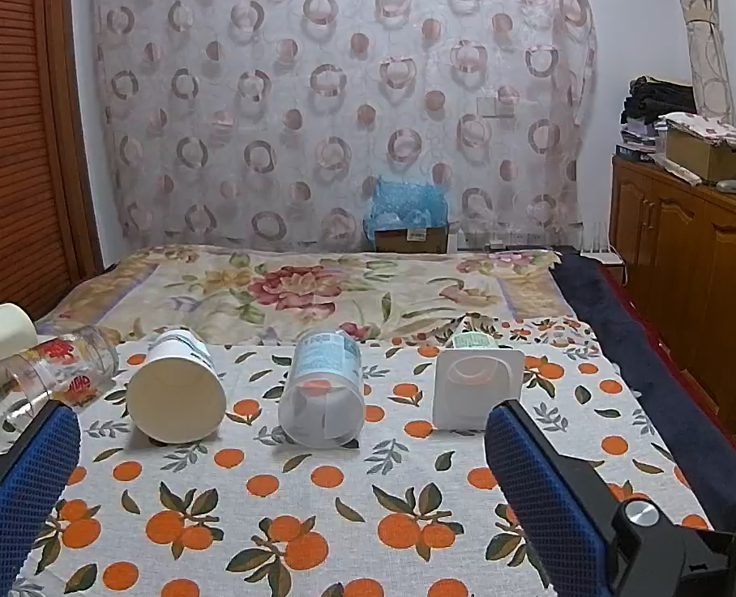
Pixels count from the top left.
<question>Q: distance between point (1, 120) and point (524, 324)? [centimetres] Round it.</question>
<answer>138cm</answer>
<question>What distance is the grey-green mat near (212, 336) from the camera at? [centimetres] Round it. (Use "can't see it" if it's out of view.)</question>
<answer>can't see it</answer>
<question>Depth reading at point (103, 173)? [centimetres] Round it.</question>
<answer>217cm</answer>
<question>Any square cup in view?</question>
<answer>Yep</answer>
